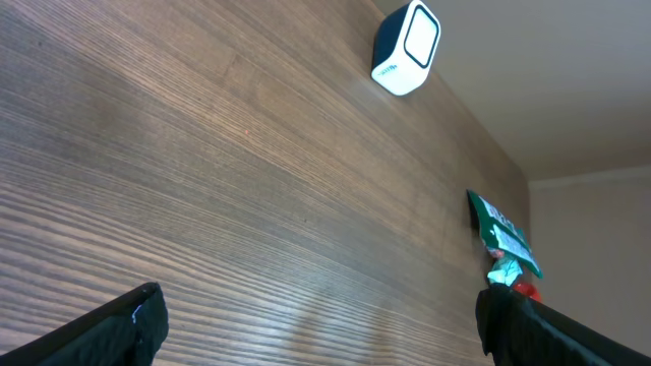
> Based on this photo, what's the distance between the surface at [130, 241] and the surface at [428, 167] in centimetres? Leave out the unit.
50.9
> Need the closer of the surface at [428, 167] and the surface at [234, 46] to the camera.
surface at [234, 46]
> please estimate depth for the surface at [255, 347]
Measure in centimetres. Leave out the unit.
34.3
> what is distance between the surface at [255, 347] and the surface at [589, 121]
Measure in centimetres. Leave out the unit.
84.1
